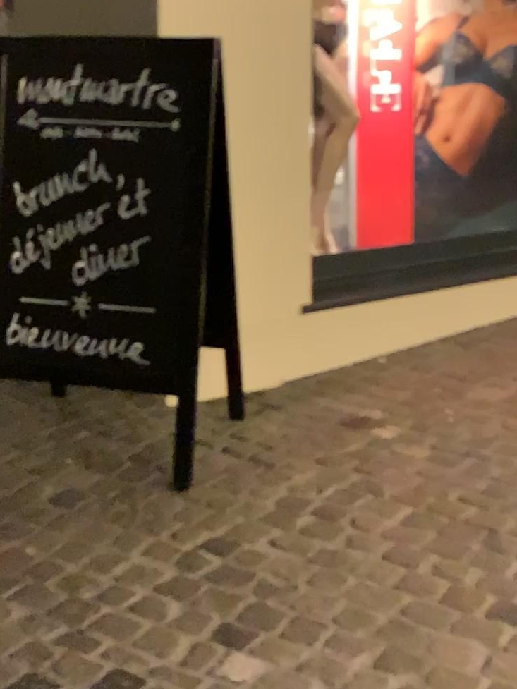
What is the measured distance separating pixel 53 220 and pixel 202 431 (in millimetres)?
862

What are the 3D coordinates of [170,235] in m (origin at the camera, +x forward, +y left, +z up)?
(3.02, 0.24, 0.30)

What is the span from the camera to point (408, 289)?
4.49 m

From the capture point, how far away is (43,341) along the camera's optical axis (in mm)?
3160

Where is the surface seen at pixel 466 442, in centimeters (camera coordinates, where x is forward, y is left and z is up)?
(347, -64, -30)

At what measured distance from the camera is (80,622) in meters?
2.43

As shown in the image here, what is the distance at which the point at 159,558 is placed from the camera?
2.71 m

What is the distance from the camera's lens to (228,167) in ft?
12.1

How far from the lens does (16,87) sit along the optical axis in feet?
10.2

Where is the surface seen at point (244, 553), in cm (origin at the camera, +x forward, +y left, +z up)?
(274, 4, -51)

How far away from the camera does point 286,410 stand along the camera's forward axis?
3.76 meters

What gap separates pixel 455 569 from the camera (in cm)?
267

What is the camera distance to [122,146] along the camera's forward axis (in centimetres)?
304
